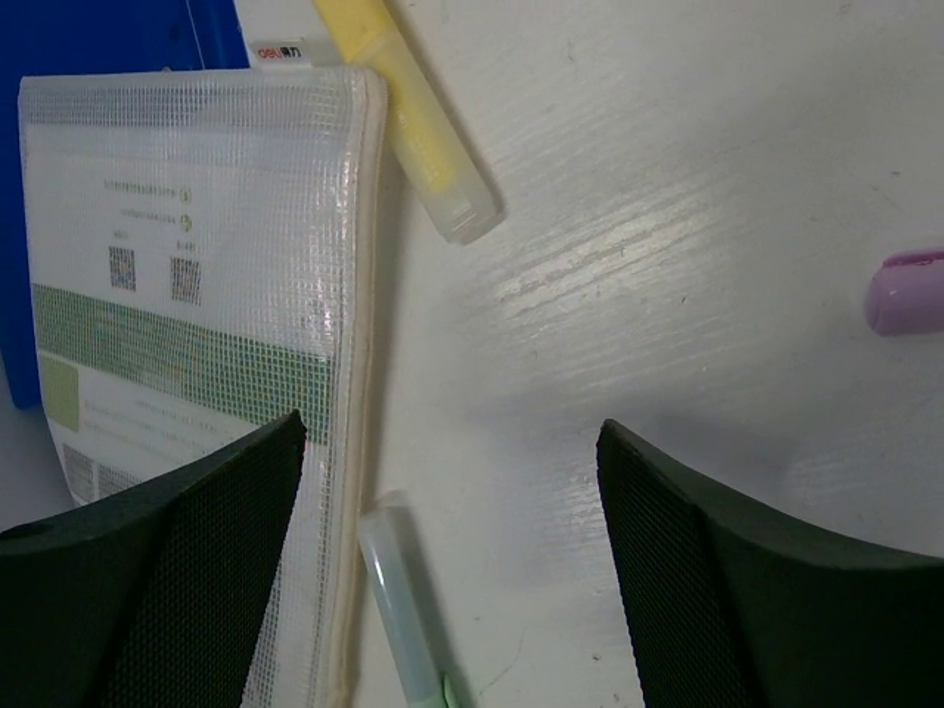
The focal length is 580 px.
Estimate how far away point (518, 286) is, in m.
0.207
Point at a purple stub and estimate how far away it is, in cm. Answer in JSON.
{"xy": [903, 289], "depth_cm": 14.6}
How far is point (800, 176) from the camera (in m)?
0.167
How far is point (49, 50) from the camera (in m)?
0.293
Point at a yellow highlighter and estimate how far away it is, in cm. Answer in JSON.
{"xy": [421, 133], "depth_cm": 20.3}
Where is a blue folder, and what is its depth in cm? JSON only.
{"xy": [118, 30], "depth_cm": 26.9}
